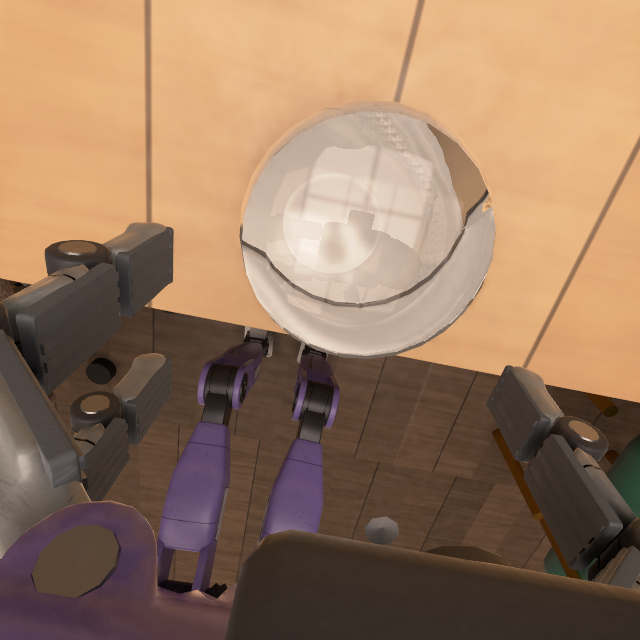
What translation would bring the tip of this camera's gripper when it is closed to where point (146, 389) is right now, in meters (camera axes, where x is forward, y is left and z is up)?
(-0.013, 0.069, -0.012)

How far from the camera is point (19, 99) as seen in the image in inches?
11.65

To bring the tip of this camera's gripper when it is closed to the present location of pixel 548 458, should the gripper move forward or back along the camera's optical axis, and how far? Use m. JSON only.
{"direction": "back", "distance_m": 0.035}

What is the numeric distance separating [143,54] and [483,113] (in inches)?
9.71

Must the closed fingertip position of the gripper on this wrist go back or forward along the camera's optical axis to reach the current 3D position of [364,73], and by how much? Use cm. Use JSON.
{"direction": "forward", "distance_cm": 12.3}

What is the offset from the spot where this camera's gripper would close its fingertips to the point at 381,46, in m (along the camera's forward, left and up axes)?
(0.115, -0.036, 0.200)

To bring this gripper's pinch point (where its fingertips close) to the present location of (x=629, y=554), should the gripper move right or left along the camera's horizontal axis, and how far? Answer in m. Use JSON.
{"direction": "right", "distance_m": 0.062}

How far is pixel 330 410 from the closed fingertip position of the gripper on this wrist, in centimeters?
68.9

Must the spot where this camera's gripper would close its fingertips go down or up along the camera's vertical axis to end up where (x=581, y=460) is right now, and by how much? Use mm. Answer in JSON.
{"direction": "down", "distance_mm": 27}

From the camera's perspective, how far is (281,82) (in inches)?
11.09

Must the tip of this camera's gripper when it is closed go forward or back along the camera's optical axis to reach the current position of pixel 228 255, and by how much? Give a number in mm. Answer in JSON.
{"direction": "forward", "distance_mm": 188}

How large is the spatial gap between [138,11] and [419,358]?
1.144 ft

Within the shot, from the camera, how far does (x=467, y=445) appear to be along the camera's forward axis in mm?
1496

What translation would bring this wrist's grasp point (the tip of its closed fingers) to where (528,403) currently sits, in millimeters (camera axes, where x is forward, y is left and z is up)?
(-21, -64, -16)

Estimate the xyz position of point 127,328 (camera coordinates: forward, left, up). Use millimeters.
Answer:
(1347, 661, -29)

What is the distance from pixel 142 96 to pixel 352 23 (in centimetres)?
15.9

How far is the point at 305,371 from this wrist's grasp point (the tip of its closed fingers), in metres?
0.80

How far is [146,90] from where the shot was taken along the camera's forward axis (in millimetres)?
289

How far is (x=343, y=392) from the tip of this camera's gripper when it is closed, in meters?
1.29

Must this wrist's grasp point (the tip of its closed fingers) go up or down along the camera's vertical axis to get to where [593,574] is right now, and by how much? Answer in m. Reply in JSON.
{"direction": "down", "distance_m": 0.053}
